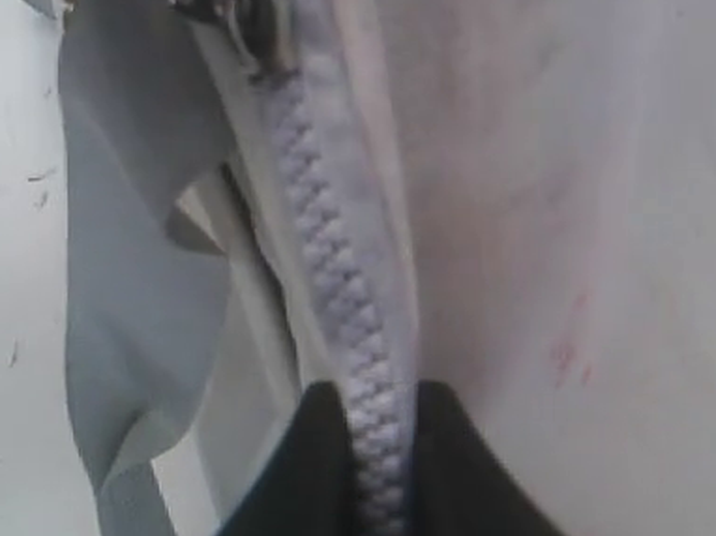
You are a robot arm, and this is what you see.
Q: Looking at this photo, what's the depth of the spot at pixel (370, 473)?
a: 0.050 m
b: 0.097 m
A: b: 0.097 m
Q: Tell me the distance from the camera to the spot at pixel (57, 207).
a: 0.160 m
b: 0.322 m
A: b: 0.322 m
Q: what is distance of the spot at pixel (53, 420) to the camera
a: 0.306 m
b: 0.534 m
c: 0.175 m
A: a: 0.306 m
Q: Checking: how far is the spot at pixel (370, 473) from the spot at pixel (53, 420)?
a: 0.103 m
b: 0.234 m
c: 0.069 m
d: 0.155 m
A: b: 0.234 m
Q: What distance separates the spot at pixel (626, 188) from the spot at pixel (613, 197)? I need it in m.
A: 0.005 m
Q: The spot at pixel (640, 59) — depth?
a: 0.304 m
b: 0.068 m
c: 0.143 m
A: a: 0.304 m
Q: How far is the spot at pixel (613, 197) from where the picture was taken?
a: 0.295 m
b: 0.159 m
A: a: 0.295 m
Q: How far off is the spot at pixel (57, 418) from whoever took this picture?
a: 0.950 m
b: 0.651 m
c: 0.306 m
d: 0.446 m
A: c: 0.306 m
